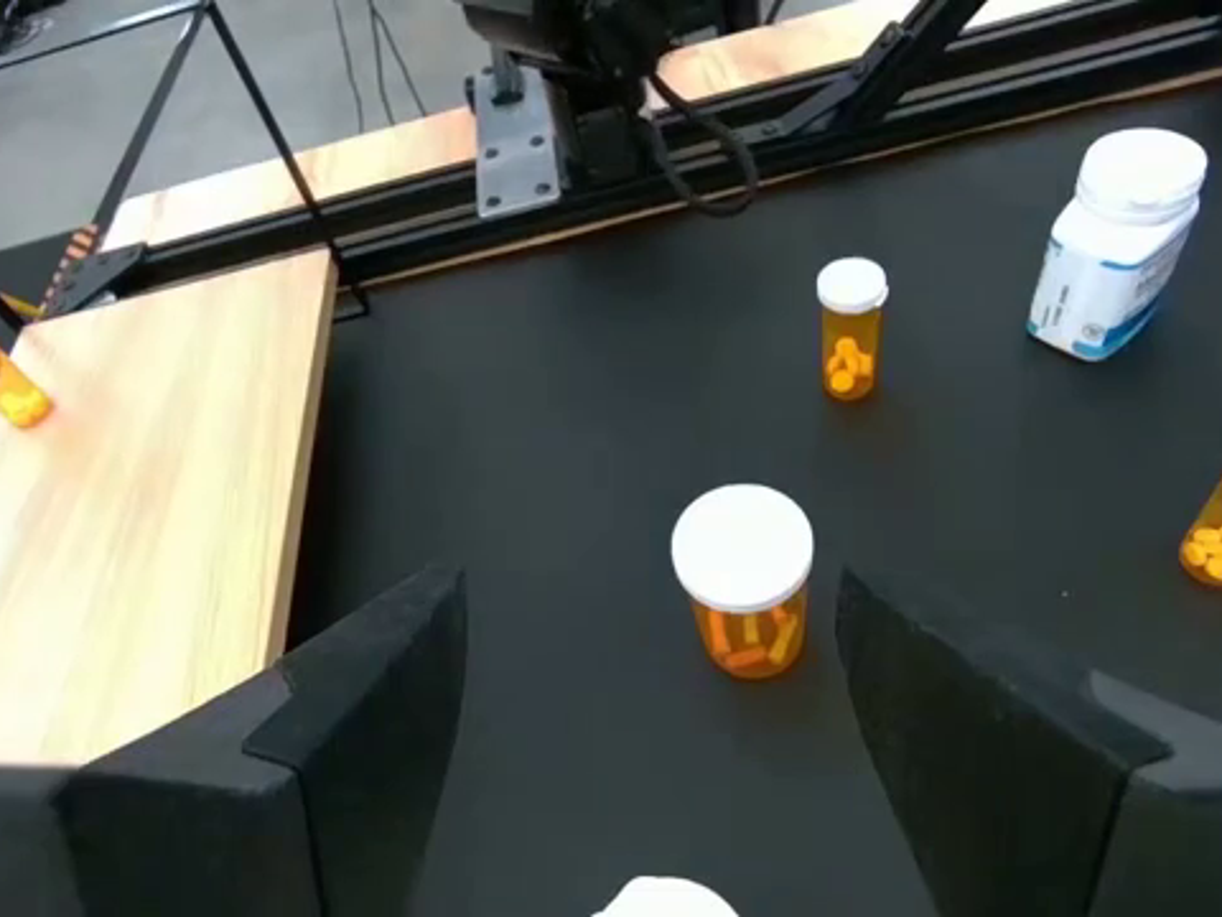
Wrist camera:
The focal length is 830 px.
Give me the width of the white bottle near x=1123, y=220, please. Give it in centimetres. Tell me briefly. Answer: Somewhere near 4.6 cm.
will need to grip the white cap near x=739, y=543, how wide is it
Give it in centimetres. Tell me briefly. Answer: Around 4.4 cm, I'd say.
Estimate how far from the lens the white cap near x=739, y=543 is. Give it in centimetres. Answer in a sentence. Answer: It's roughly 26.5 cm from the lens.
